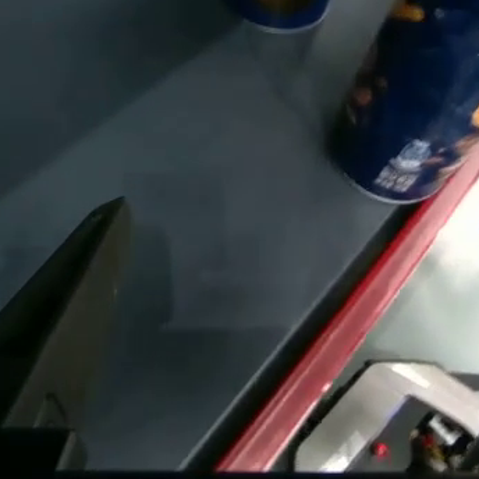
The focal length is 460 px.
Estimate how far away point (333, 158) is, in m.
0.237
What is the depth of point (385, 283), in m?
0.225
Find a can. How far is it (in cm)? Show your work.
Location: (281, 4)
Opposite edges: (230, 5), (327, 5)
Span in pixels = 327 - 230 = 97 px
Actual span: about 5.7 cm
Depth = focal length * actual span / span in pixels = 460 * 5.7 / 97 = 27.0 cm
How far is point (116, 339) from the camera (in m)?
0.188
